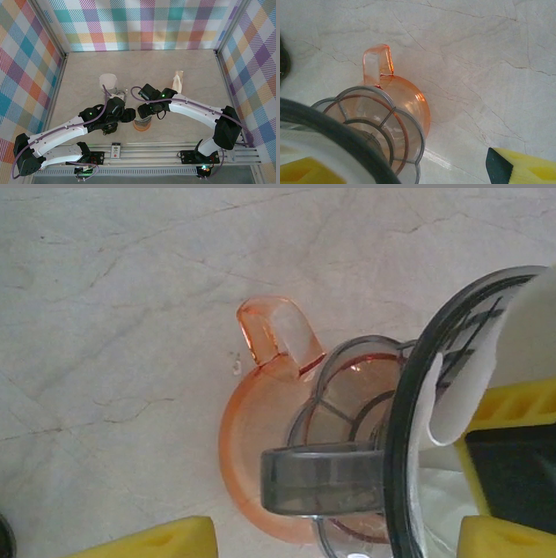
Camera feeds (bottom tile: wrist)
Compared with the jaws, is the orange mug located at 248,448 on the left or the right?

Left

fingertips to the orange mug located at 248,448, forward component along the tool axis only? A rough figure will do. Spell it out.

Thirteen centimetres

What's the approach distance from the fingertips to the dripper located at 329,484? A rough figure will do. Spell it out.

Two centimetres

